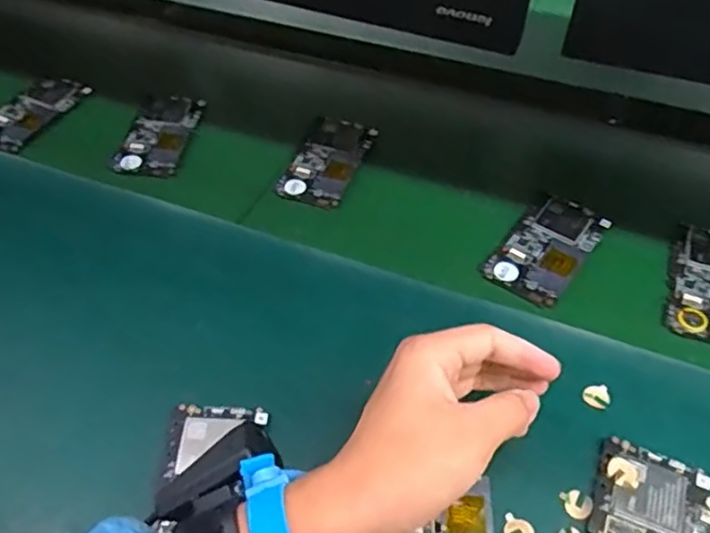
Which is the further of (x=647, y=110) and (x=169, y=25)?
(x=169, y=25)

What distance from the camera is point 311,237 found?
57.2 centimetres

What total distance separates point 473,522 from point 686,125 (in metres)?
0.511

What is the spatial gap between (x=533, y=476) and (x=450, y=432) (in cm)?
14.1

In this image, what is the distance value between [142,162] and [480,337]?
40.8 centimetres

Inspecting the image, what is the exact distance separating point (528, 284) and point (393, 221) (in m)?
0.132

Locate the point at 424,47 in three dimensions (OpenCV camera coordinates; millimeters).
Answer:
(83, -264, 784)

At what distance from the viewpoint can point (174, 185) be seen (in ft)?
2.039

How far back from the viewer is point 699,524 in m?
0.403

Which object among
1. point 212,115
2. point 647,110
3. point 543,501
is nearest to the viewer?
point 543,501

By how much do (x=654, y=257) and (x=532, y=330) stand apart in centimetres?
15.0

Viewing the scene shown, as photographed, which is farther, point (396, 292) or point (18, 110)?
point (18, 110)

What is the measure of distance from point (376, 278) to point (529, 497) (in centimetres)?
19.0

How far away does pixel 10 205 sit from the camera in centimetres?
59.2

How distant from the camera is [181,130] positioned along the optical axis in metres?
0.647

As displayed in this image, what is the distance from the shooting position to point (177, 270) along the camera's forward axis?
526 mm

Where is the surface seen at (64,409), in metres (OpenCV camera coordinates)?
(-0.230, 0.113, 0.508)

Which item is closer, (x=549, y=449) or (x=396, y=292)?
(x=549, y=449)

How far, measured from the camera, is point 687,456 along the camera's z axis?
438mm

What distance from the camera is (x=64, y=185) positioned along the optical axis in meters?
0.540

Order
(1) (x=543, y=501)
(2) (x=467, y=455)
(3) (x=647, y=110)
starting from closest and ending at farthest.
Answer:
1. (2) (x=467, y=455)
2. (1) (x=543, y=501)
3. (3) (x=647, y=110)

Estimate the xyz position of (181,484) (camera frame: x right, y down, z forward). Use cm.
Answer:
(-9.9, 12.4, 36.8)

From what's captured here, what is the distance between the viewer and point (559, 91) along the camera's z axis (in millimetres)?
734
